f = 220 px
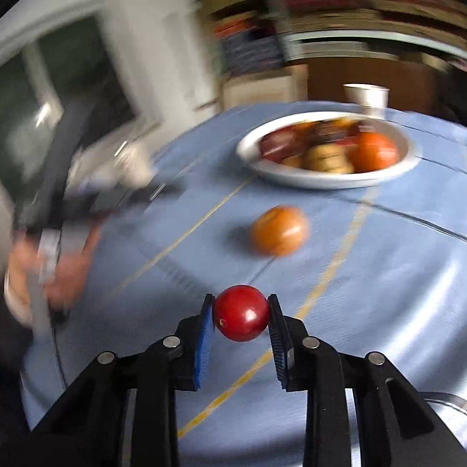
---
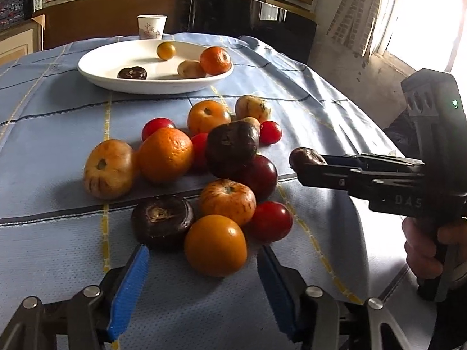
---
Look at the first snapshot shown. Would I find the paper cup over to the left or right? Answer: right
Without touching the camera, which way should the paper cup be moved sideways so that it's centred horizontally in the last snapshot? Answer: right
